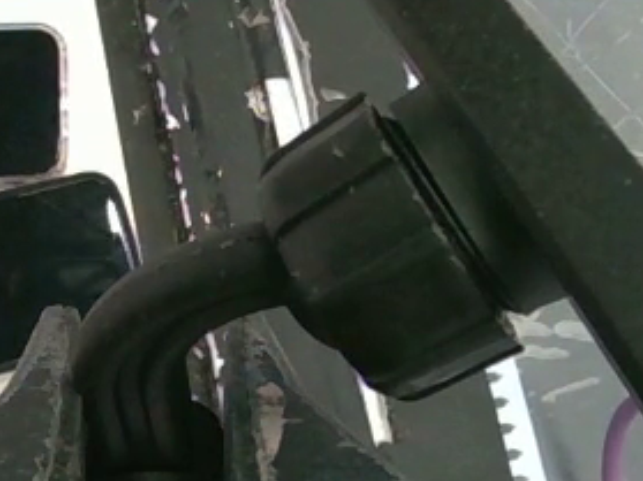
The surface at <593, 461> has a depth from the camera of 17.2 inches.
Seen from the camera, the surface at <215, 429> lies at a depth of 4.0 inches.
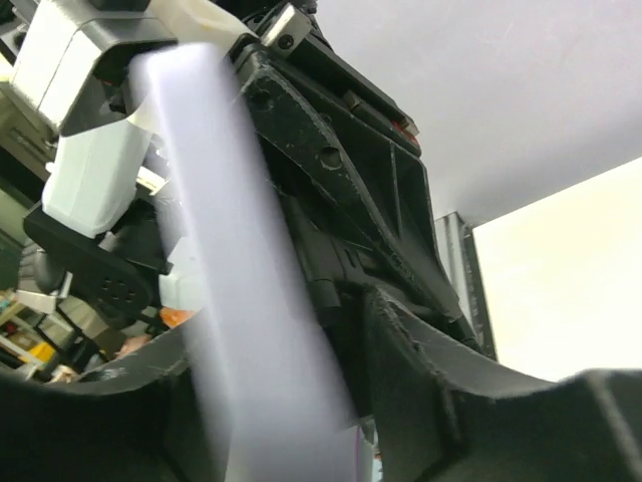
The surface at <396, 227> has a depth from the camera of 7.2 inches.
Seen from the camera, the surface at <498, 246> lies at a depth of 22.7 inches.
